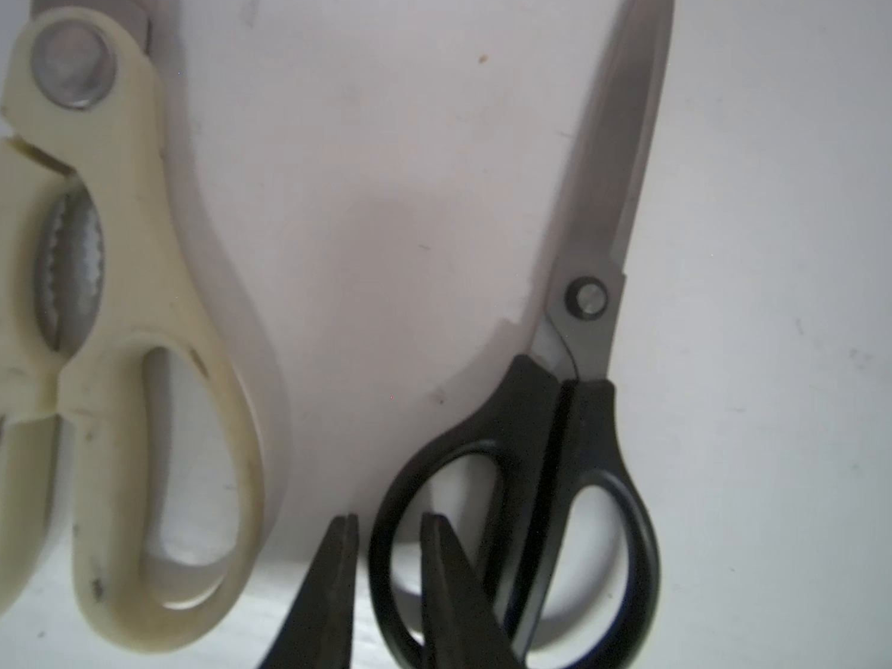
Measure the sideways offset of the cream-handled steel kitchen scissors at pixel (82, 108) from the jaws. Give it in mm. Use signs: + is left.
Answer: +61
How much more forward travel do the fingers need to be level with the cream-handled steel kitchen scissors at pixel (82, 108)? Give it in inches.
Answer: 1.0
